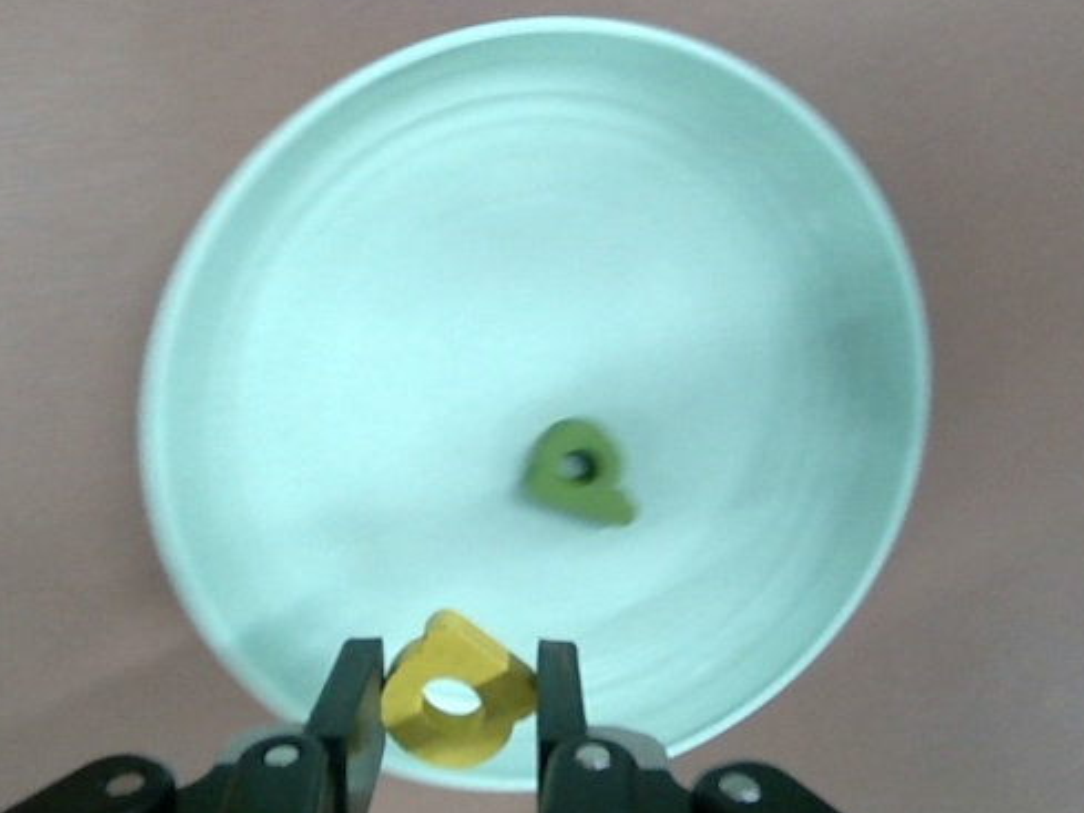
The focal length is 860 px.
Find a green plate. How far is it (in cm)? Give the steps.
Pixel: (542, 222)
Opposite edges: (151, 340), (926, 412)
Span in pixels = sqrt((926 - 151)^2 + (412 - 340)^2) = 778 px
Actual span ≈ 19.5 cm
Depth = focal length * actual span / span in pixels = 860 * 19.5 / 778 = 21.6 cm
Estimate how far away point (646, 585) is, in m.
0.253
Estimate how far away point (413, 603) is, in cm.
23.9
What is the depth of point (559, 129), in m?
0.214
